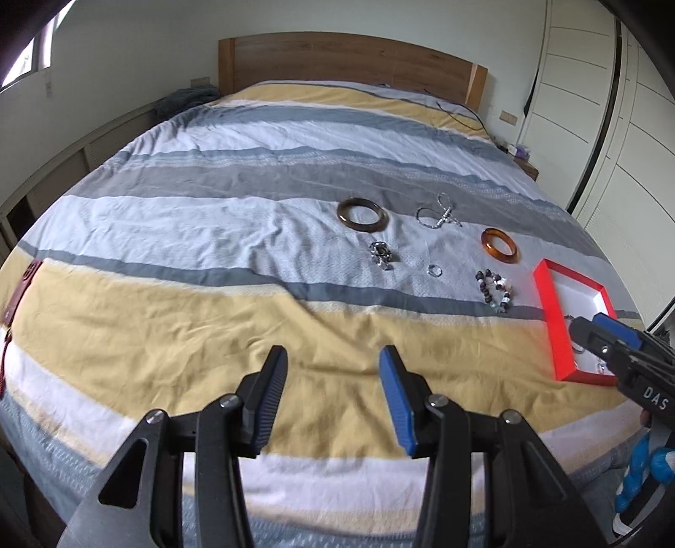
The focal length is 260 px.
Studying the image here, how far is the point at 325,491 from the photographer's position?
0.147m

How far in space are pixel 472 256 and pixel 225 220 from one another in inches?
14.71

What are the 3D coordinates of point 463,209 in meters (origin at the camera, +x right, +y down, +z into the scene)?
(0.251, -0.145, 0.443)

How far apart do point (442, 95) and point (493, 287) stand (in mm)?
1691

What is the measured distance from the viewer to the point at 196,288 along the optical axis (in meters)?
0.267

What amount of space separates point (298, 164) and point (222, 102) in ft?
3.392

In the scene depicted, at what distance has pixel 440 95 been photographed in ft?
4.255

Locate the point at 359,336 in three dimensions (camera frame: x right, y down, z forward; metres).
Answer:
(0.024, 0.050, 0.244)

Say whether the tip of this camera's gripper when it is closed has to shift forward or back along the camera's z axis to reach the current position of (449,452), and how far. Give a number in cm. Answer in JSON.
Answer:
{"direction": "back", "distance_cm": 7.6}

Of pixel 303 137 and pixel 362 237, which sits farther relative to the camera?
pixel 303 137

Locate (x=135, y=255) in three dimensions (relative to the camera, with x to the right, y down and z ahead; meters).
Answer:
(-0.281, -0.040, 0.286)

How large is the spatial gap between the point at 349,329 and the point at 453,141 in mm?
1029

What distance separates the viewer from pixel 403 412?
0.077 m

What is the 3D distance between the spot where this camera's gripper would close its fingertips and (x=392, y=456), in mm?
121

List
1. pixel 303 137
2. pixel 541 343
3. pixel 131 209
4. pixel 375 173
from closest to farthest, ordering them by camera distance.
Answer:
pixel 541 343 < pixel 131 209 < pixel 375 173 < pixel 303 137

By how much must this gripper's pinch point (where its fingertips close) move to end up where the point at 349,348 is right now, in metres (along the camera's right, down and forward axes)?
(0.014, 0.024, 0.102)

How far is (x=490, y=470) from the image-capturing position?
54 millimetres

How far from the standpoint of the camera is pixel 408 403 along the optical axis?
78mm

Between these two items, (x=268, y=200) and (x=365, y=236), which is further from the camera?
(x=268, y=200)

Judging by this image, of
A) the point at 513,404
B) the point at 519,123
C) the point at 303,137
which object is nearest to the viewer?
the point at 513,404

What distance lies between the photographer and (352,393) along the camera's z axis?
207 millimetres

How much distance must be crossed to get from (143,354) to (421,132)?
1098mm

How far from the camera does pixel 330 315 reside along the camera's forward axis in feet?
0.855

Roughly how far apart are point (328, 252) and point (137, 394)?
273mm

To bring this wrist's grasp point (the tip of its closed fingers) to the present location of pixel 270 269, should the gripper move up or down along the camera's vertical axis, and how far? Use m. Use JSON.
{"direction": "up", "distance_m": 0.052}

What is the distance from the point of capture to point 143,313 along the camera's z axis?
0.763 ft

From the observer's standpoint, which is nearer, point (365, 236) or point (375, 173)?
point (365, 236)
